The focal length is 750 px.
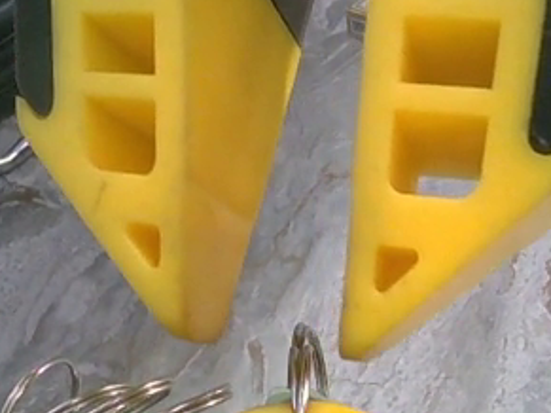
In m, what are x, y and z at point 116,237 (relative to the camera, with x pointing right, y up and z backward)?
(-0.021, -0.004, -0.099)

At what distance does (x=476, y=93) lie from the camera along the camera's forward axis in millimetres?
83

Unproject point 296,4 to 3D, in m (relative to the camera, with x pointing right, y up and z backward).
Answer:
(0.004, 0.038, -0.137)

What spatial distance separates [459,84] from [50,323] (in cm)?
27.0

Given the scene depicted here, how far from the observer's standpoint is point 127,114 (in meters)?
0.10

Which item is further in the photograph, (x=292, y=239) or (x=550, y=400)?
(x=292, y=239)

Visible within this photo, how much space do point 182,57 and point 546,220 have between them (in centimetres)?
4.9

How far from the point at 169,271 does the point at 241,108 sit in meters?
0.03

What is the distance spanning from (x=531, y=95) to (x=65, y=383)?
262 millimetres

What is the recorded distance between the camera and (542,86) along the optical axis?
3.15 inches

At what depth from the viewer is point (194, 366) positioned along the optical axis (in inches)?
11.67

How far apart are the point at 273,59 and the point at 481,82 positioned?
0.05 meters

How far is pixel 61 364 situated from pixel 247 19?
0.762 ft

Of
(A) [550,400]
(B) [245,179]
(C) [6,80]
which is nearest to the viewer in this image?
(B) [245,179]

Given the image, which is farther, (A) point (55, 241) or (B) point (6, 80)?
(B) point (6, 80)

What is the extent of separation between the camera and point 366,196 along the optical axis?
0.09 metres

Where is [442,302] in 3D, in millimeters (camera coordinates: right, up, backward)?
(21, -12, -93)

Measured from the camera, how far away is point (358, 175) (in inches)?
3.46

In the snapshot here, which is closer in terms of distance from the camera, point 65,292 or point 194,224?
point 194,224

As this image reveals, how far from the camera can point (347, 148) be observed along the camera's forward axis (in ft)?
1.20

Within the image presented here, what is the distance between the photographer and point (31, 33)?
99 millimetres

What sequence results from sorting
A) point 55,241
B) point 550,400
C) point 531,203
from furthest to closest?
point 55,241 → point 550,400 → point 531,203

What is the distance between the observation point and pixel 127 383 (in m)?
0.30
